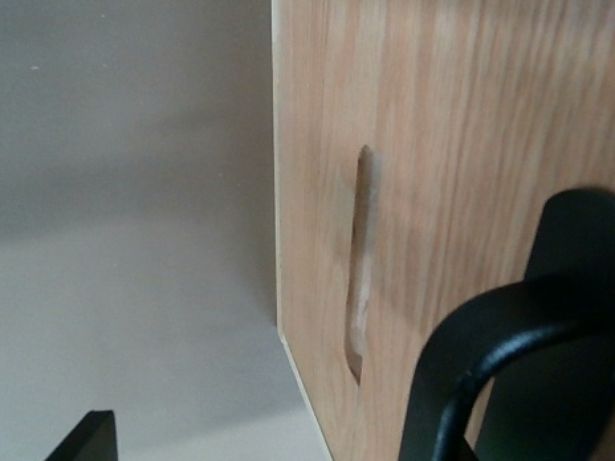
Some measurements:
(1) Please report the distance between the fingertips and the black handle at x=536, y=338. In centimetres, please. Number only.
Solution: 9.2
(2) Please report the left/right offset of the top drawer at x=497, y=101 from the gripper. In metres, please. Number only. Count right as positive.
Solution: +0.060
